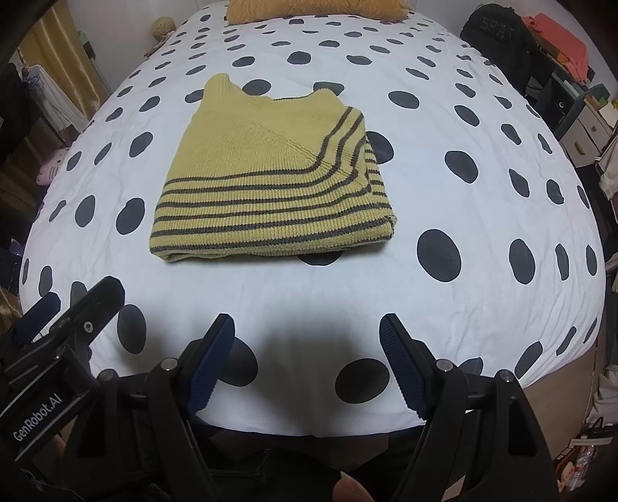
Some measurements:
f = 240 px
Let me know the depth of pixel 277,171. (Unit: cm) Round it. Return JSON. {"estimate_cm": 23}
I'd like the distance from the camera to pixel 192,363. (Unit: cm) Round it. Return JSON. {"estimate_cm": 8}
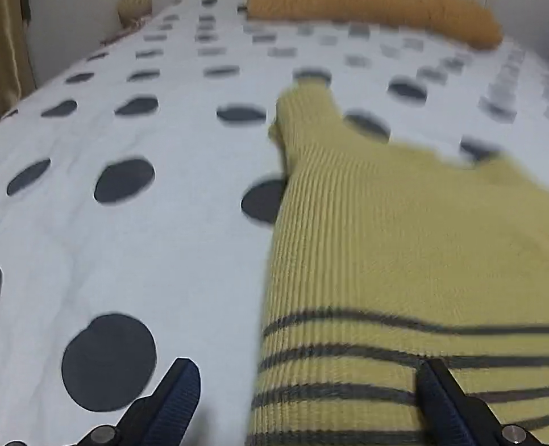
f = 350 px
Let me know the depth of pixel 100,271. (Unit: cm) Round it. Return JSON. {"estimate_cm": 21}
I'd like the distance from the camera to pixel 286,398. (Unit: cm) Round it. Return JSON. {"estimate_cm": 10}
